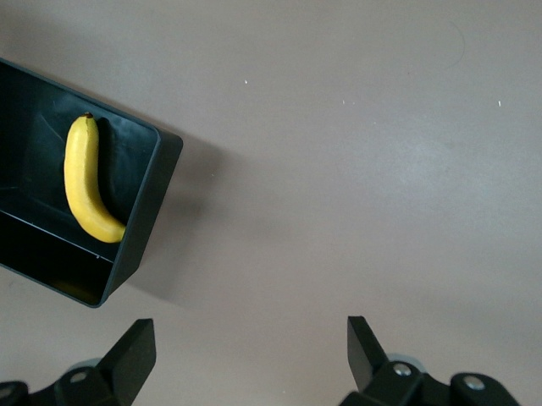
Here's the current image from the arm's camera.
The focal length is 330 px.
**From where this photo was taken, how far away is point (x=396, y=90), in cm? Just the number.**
42.2

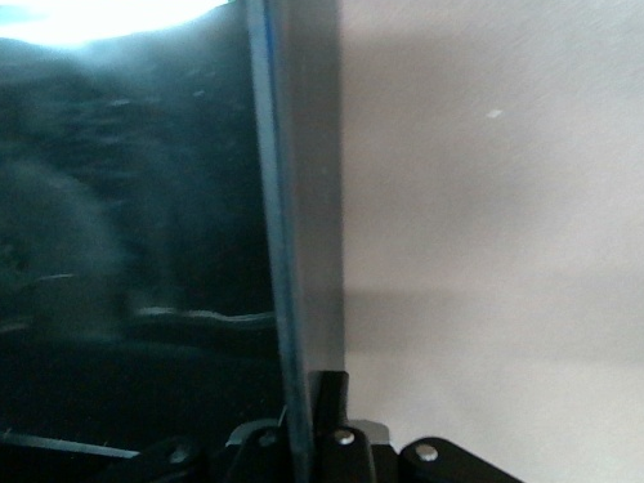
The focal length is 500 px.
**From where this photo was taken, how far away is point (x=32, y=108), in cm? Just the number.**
21.6

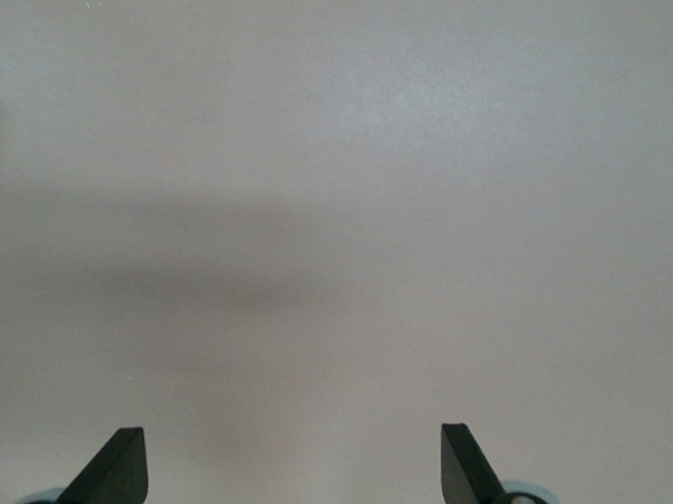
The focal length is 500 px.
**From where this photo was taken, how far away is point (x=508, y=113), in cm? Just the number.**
55.7

